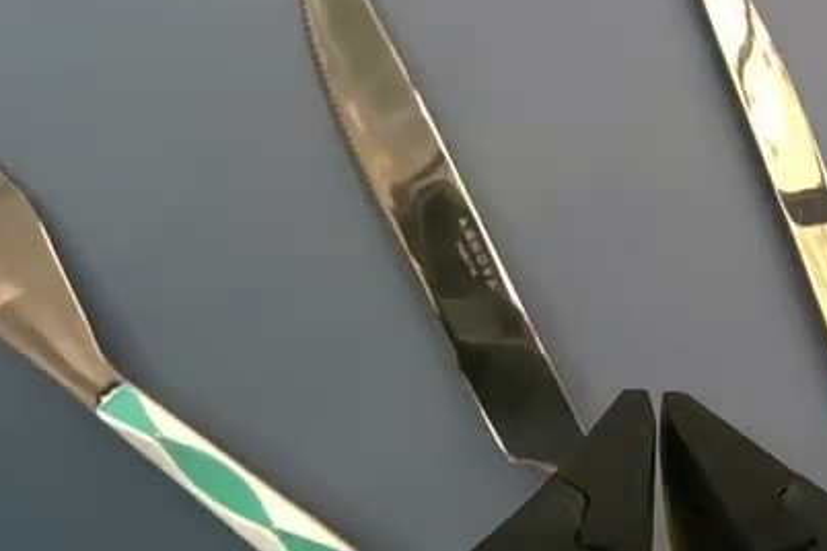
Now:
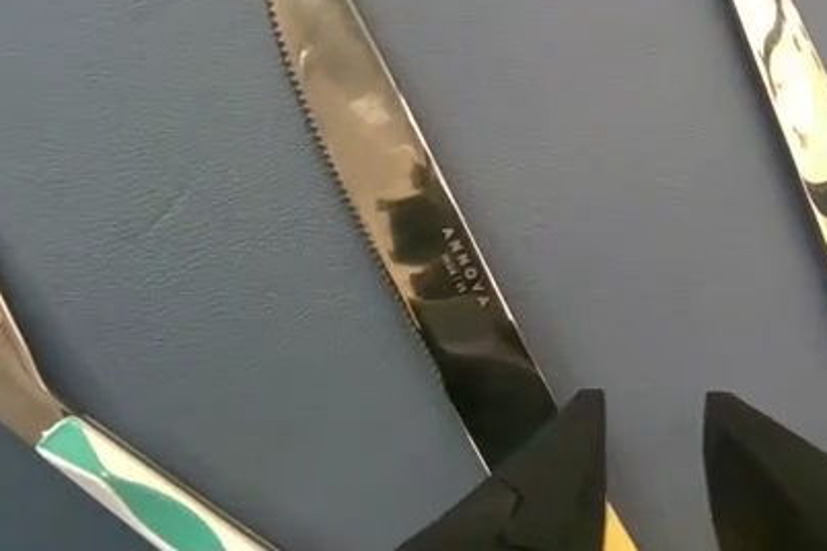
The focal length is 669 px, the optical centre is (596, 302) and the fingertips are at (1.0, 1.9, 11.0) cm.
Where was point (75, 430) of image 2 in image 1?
[130, 396]
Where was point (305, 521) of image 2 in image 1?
[327, 482]
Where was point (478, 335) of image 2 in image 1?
[487, 323]
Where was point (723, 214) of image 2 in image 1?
[704, 217]
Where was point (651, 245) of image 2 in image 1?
[639, 240]
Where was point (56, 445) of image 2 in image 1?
[114, 408]
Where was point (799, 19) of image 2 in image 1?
[767, 36]
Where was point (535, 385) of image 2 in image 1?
[538, 363]
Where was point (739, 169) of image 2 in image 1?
[719, 175]
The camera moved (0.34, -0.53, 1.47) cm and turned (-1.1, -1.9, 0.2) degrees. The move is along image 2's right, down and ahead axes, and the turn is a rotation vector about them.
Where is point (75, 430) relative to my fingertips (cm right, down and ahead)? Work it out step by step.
Same point in image 1: (130, 396)
Lens distortion: small
Corrected for the turn = (130, 396) rotated by (1.1, 1.9, -0.2) degrees = (164, 383)
Shift in x = 164 − 75 = 89 px
Pixels from centre = 164 − 596 = -432 px
Depth = (focal length × move right − pixels from centre × move ahead) / shift = (669 × 0.34 − (-432) × 1.47) / 89 = (227.46 − (-635.04)) / 89 = 862.5 / 89 = 9.7 cm
Right of the camera ≈ -7.7 cm
Down from the camera ≈ 1.9 cm
From the fingertips = (right, down, depth) − fingertips = (-7.7, 1.9, 9.7) − (1.0, 1.9, 11.0) = (-8.7, 0.0, -1.3) cm
Between the fingers? no
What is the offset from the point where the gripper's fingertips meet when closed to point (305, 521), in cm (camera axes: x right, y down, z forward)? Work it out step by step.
Same point in image 1: (327, 482)
Lens distortion: small
Corrected for the turn = (327, 482) rotated by (1.1, 1.9, -0.2) degrees = (354, 467)
Shift in y = 467 − 521 = -54 px
Pixels from centre = 467 − 302 = 165 px
Depth = (focal length × move down − pixels from centre × move ahead) / shift = (669 × (-0.53) − 165 × 1.47) / (-54) = (-354.57 − 242.55) / (-54) = -597.12 / (-54) = 11.1 cm
Right of the camera = (x − centre x) × depth / focal length = (305 − 596) × 11.1 / 669 = -4.8 cm
Down from the camera = (y − centre y) × depth / focal length = (521 − 302) × 11.1 / 669 = 3.6 cm
From the fingertips = (right, down, depth) − fingertips = (-4.8, 3.6, 11.1) − (1.0, 1.9, 11.0) = (-5.8, 1.7, 0.1) cm
Between the fingers? no
